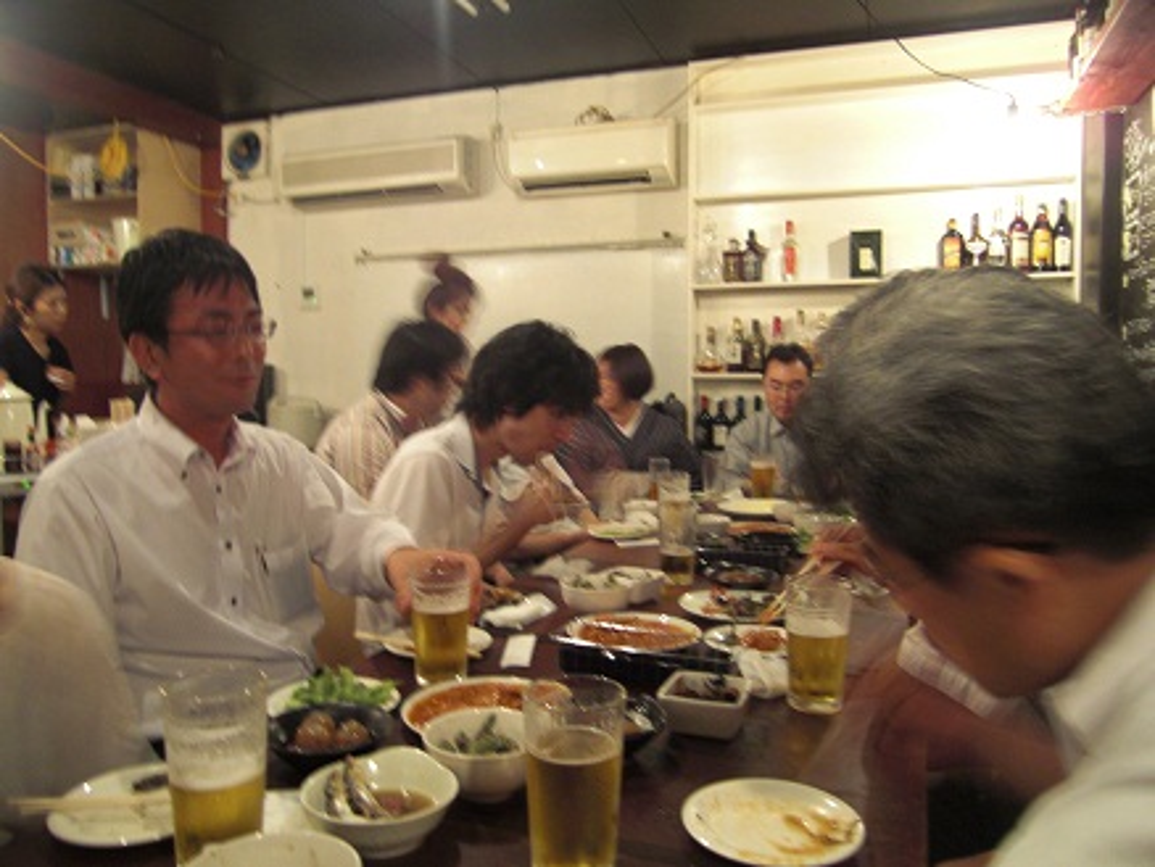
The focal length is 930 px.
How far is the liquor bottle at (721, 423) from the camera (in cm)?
442.0
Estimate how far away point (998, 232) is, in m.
3.96
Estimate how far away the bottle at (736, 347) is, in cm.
423.6
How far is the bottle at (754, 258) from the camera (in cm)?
433.5
